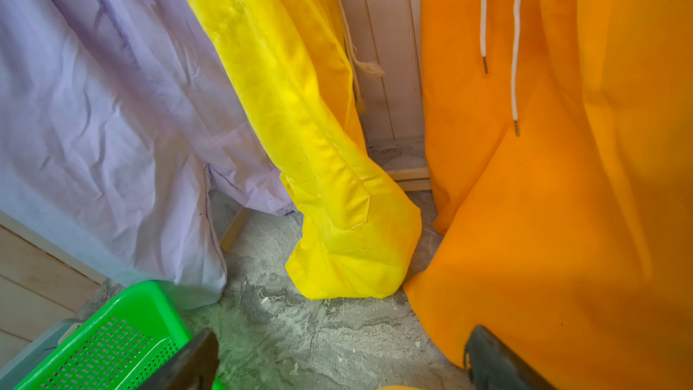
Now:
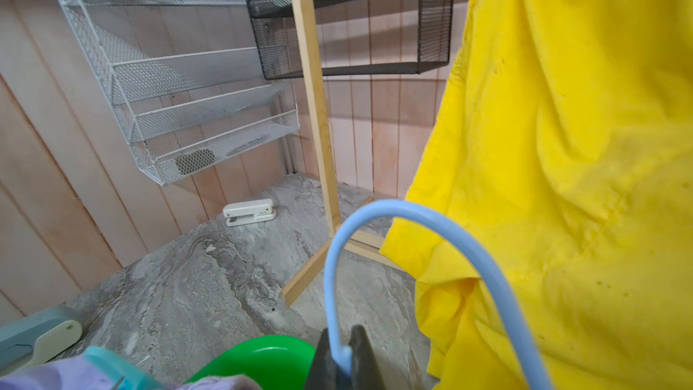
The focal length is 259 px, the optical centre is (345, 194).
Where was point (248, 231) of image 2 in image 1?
hidden
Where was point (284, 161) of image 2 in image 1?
hidden
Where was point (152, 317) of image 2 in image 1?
hidden
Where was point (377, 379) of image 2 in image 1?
on the gripper
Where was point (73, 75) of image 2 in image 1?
out of view
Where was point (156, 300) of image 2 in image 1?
hidden
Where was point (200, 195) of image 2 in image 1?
hidden
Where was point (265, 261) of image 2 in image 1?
hidden
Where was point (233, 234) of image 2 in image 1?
hidden
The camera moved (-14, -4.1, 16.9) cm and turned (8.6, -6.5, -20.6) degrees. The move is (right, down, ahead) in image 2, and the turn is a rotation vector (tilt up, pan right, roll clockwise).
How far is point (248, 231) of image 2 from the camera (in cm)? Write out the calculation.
Match in image 1: hidden, so can't triangulate
Depth by eye ≈ 54.4 cm
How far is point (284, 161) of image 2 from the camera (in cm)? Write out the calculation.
Match in image 1: hidden, so can't triangulate
Depth by eye ≈ 77.6 cm
